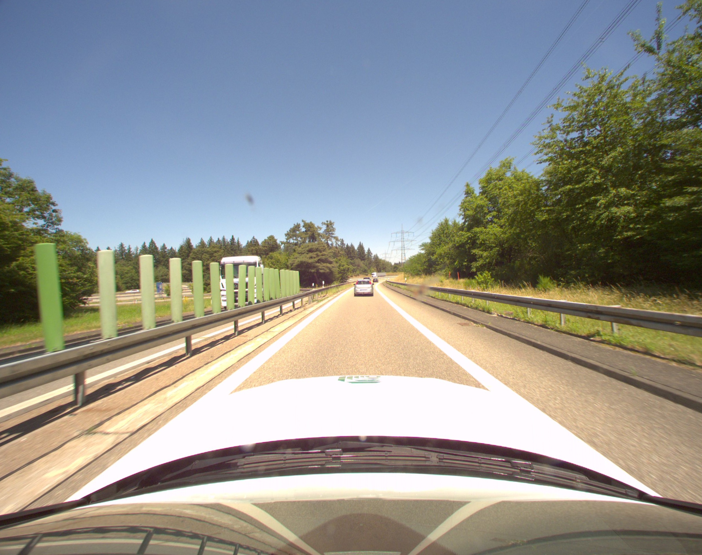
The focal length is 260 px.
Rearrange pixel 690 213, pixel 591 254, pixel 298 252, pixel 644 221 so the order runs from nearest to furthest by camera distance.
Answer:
pixel 690 213
pixel 644 221
pixel 591 254
pixel 298 252

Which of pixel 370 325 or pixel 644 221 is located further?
pixel 644 221

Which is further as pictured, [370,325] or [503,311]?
[503,311]

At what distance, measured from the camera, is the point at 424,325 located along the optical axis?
27.2 feet

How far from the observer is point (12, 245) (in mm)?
18556

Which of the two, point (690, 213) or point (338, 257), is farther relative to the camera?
point (338, 257)

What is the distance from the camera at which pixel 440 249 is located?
40.3 m

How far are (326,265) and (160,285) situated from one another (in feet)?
178

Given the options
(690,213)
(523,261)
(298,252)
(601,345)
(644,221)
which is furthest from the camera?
(298,252)

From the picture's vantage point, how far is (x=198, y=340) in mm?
6880

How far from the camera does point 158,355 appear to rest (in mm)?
5554

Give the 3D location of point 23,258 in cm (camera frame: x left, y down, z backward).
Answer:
(2341, -124, -1848)

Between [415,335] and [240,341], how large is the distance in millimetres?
4444

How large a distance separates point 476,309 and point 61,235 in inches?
1306

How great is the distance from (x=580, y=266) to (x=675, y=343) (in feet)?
41.1

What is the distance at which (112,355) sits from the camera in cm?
348

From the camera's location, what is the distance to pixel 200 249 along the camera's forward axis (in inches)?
2939

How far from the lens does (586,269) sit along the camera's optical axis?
13228 mm

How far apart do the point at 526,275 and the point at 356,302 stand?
47.1 feet

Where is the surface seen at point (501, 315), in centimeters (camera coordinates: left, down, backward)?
(-493, 131, -887)

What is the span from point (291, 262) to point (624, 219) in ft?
145

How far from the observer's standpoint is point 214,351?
221 inches

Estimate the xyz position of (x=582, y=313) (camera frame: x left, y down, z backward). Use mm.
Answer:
(-4881, 796, -5665)
